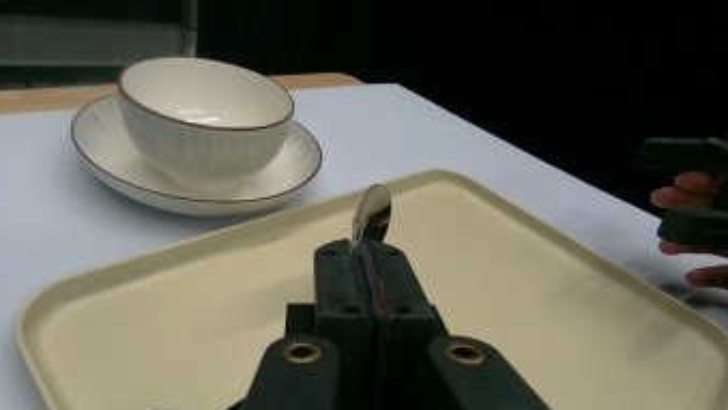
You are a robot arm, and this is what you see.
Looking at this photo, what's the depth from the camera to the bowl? Maybe 0.355 metres.
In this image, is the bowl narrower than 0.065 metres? No.
